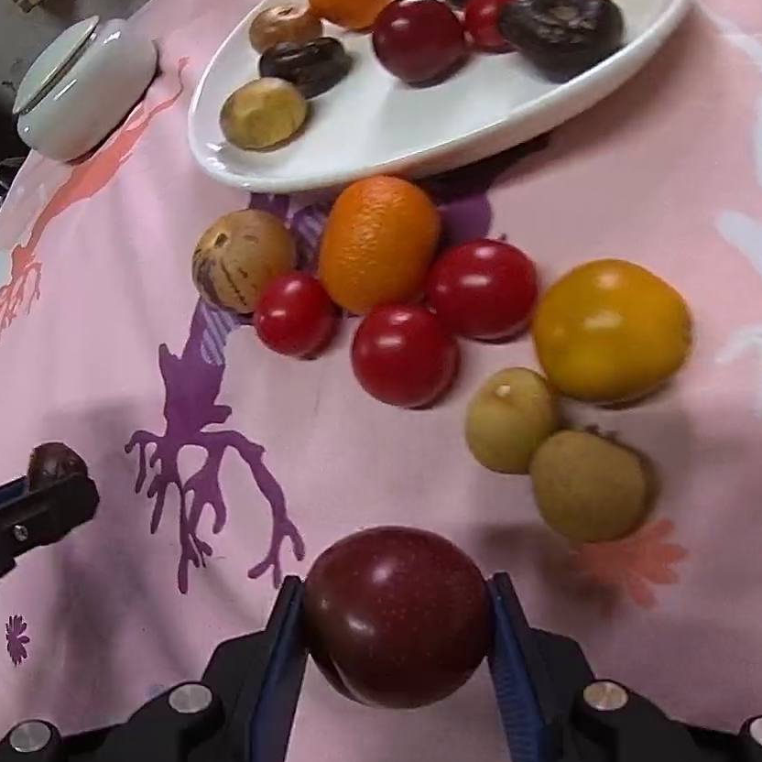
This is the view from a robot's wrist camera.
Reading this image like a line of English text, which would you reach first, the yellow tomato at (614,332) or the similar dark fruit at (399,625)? the similar dark fruit
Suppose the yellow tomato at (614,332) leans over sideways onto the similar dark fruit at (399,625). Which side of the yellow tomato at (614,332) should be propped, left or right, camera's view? left
